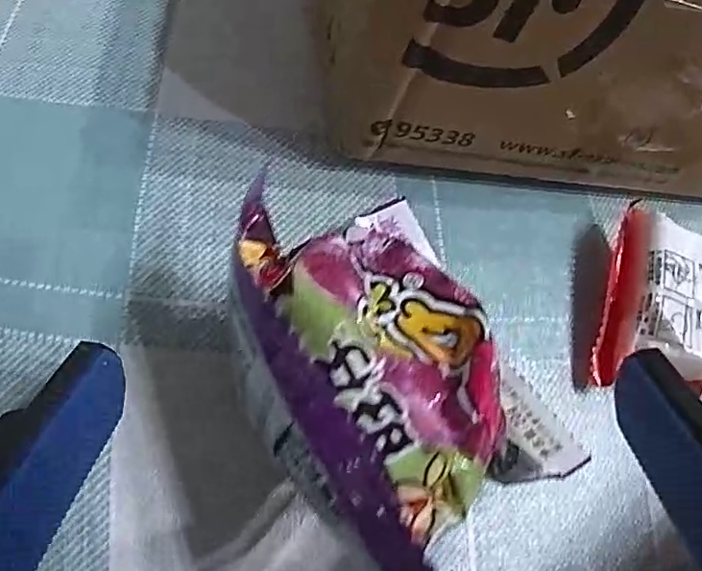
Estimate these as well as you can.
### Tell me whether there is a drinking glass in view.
No, there is no drinking glass in view.

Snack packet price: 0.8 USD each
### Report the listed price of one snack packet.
One snack packet is listed at 0.8 USD.

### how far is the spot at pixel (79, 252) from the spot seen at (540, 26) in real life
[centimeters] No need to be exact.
~14cm

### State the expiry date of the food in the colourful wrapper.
Can't tell from the photo.

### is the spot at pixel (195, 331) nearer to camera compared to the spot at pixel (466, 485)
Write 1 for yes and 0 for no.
0

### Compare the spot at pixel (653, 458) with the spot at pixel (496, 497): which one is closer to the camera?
the spot at pixel (653, 458)

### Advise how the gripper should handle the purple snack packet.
Close the jaws gently around the packet so the wrapper doesn't tear and the contents aren't crushed.

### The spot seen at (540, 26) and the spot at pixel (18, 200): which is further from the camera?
the spot at pixel (18, 200)

